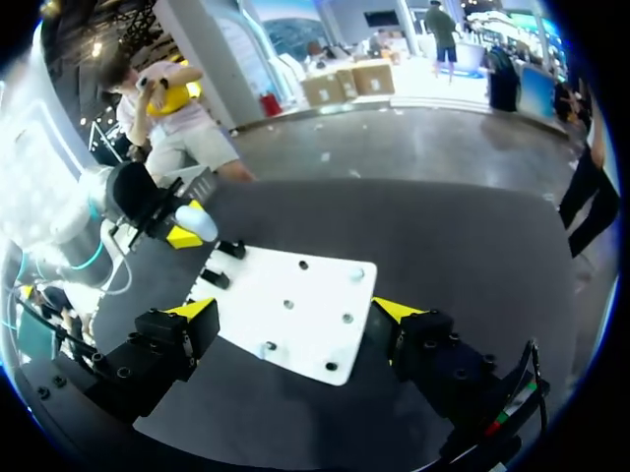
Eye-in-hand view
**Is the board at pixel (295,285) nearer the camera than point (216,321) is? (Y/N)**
N

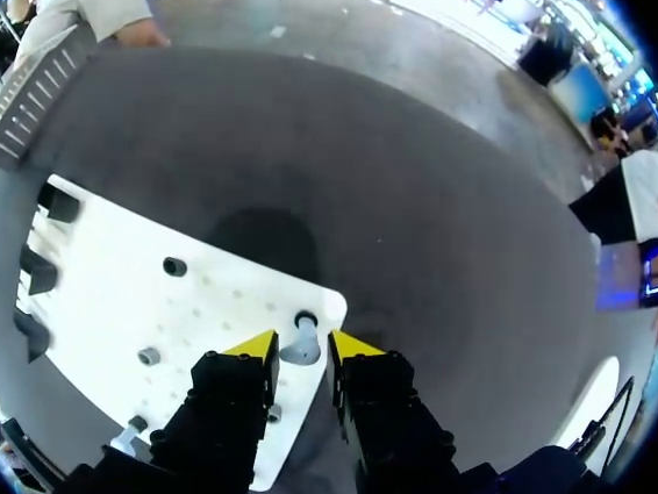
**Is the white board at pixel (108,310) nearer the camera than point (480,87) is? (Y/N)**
Y

